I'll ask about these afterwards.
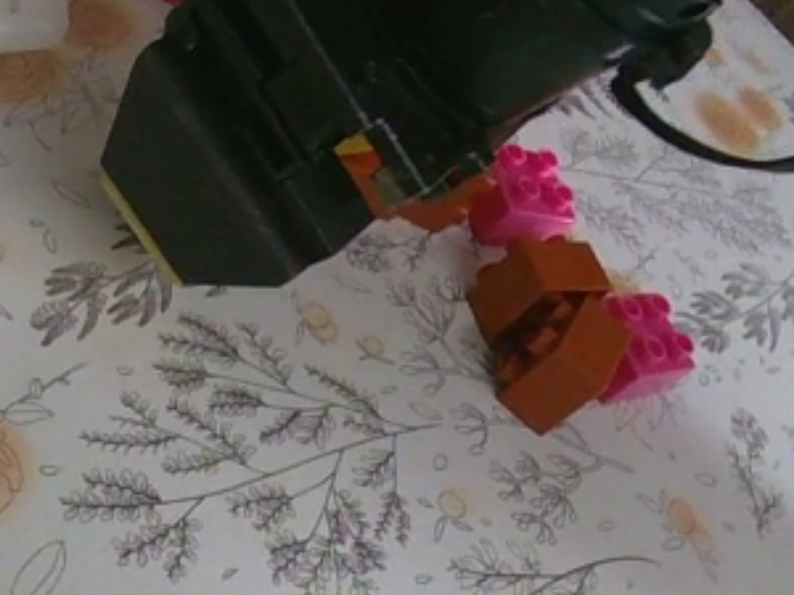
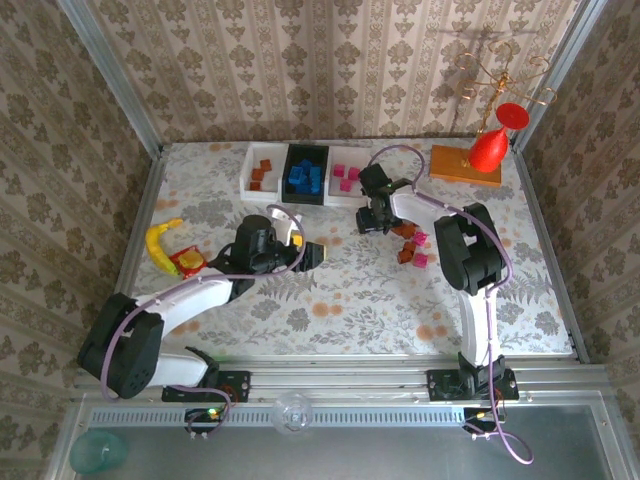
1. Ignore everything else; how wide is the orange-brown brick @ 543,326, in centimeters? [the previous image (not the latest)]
Approx. 4.2 cm
